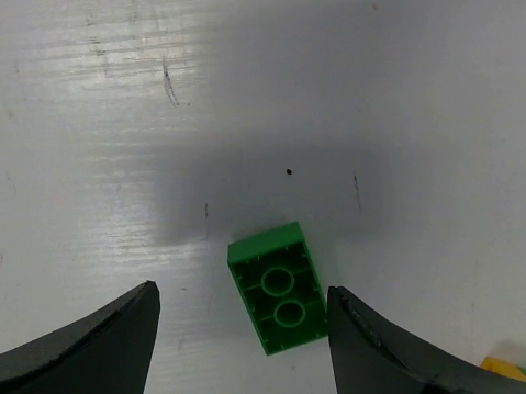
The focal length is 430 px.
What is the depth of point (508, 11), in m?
0.158
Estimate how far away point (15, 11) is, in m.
0.151
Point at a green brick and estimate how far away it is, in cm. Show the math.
Pixel: (271, 266)
Endpoints: (260, 234), (298, 344)
Apparent span = √((298 - 260)² + (344 - 234)²) = 116 px
Actual span ≈ 4.9 cm
Depth = focal length · actual span / apparent span = 430 · 4.9 / 116 = 18.2 cm
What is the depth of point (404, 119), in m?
0.171
